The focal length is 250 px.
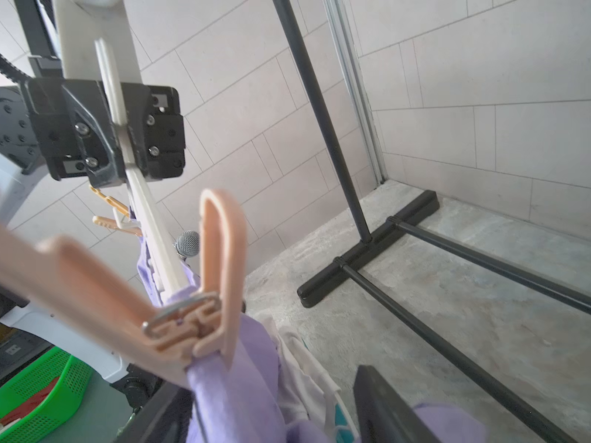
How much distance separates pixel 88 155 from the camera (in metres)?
0.180

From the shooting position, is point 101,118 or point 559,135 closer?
point 101,118

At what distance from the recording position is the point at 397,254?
1.854 feet

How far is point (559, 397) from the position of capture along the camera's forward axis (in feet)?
0.994

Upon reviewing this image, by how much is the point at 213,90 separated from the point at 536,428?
0.781m

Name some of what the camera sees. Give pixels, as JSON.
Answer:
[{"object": "pink clothespin", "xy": [205, 307]}]

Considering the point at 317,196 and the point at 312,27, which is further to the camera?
the point at 317,196

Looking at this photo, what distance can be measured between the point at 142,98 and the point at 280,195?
0.601m

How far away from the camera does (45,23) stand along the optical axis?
213mm

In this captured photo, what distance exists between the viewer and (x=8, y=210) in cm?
27.9

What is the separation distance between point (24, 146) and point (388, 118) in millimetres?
729

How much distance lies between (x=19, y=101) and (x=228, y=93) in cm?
48.2

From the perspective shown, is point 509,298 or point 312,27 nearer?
point 509,298

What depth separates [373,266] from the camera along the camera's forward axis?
568 millimetres

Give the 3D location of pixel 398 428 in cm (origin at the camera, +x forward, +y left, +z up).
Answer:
(6.4, -2.6, -5.0)

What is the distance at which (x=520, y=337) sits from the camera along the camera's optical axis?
0.362 meters

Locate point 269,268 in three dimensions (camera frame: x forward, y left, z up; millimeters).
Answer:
(728, 81, -132)

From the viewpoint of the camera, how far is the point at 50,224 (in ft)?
1.957
